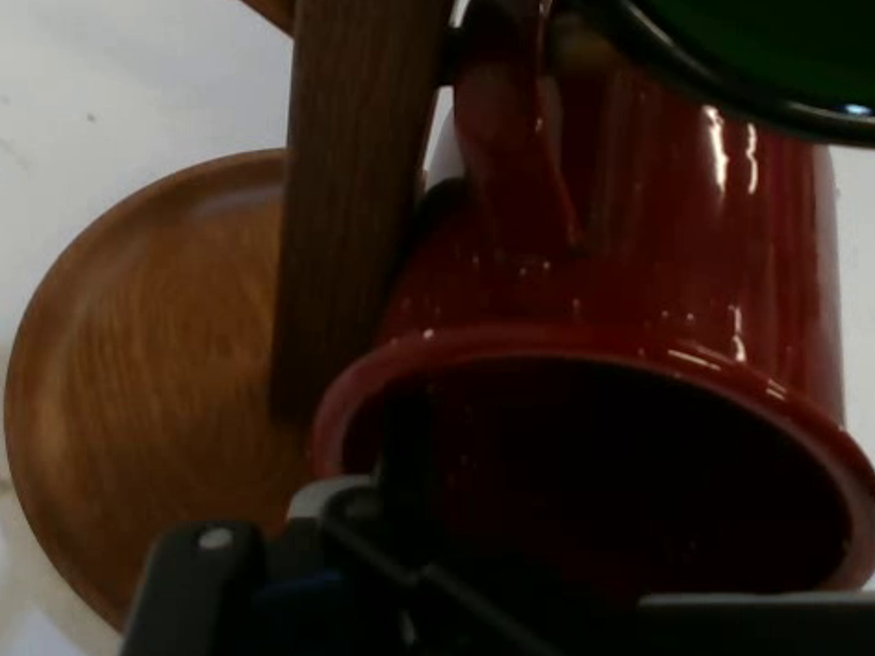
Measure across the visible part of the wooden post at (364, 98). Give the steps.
True size ≈ 2.3 cm
Edges: (292, 93), (432, 103)
Size in the image = √((432 − 292)² + (103 − 93)²) = 140 px
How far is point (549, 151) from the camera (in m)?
0.174
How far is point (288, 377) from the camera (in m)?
0.254
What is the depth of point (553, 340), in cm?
17.1
